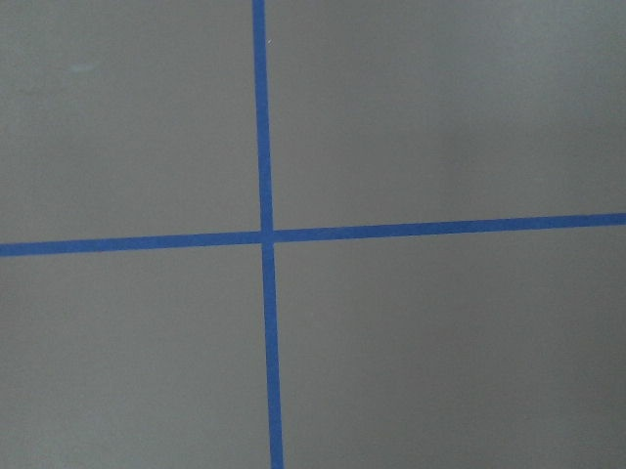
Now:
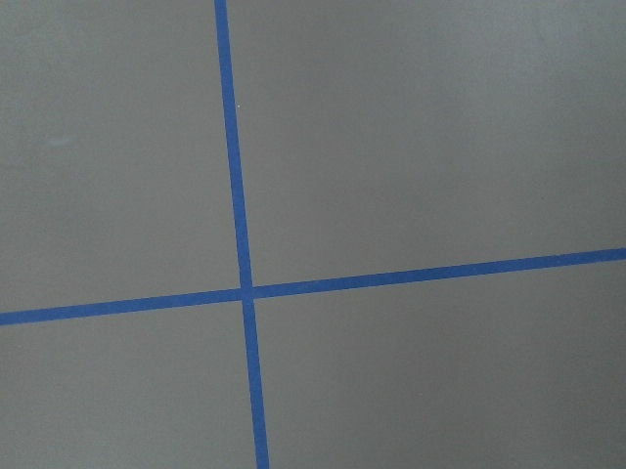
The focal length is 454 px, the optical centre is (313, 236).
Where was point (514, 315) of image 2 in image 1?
[539, 275]
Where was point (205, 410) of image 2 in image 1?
[219, 353]
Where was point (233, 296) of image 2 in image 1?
[253, 239]
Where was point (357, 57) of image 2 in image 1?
out of view
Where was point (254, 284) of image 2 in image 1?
[275, 228]
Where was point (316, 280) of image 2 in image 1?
[339, 228]
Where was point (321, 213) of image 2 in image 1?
[348, 159]
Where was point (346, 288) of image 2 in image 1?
[369, 238]
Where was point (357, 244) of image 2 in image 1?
[383, 193]
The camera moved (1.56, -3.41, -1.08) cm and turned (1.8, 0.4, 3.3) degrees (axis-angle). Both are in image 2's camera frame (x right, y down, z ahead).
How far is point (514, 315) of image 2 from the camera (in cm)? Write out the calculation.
Same point in image 1: (539, 275)
Lens distortion: small
With the camera's turn undone = (539, 275) rotated by (-1.8, -0.4, -3.3) degrees = (538, 276)
Shift in y = 276 - 315 = -39 px
Pixels from centre = 276 - 236 = 40 px
Depth = (focal length * move down - pixels from centre * move ahead) / shift = (454 * (-3.41) - 40 * (-1.08)) / (-39) = (-1548.14 - (-43.2)) / (-39) = -1504.94 / (-39) = 38.6 cm
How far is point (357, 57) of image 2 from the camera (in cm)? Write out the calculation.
Same point in image 1: out of view, so can't triangulate
Estimated depth ≈ 39.5 cm
